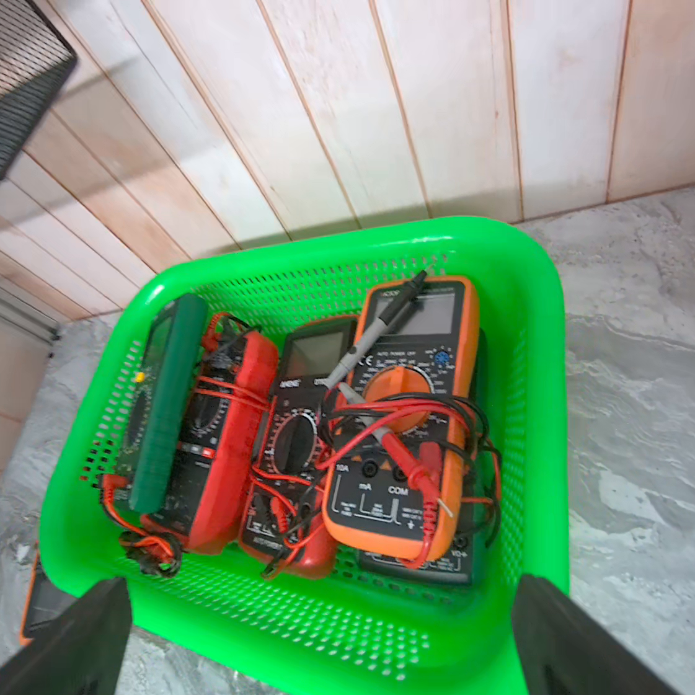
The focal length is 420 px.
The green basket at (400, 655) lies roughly 15.3 centimetres from the fingertips.
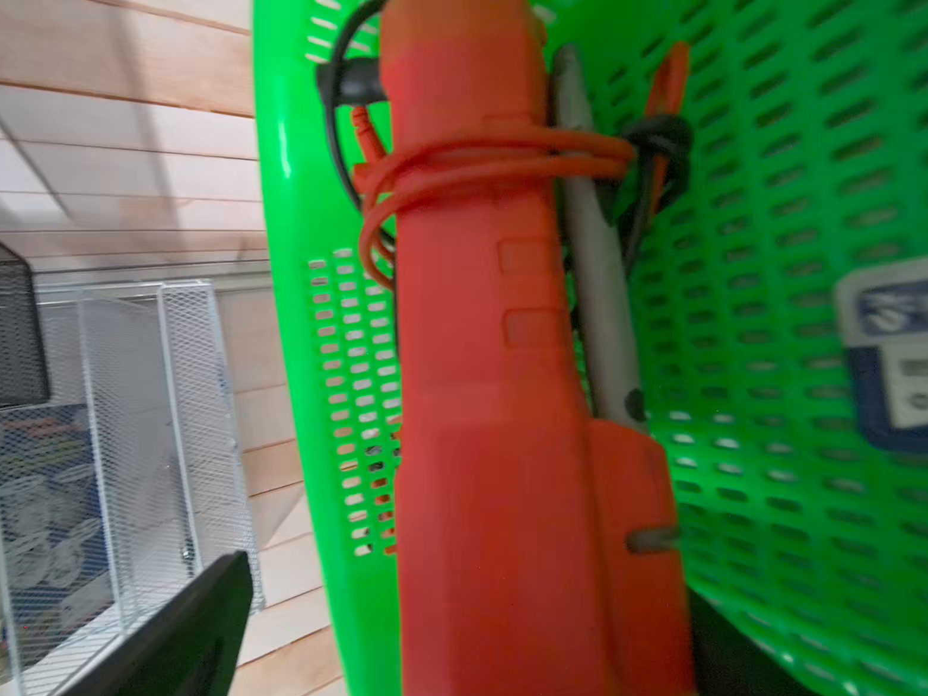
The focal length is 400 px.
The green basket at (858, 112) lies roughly 12.8 centimetres from the fingertips.
